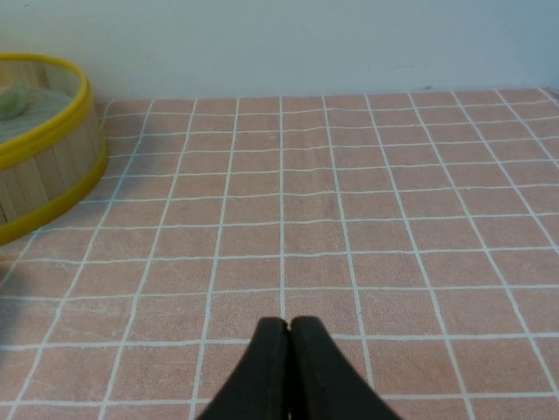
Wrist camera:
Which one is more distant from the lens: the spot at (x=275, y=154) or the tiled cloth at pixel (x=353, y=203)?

The spot at (x=275, y=154)

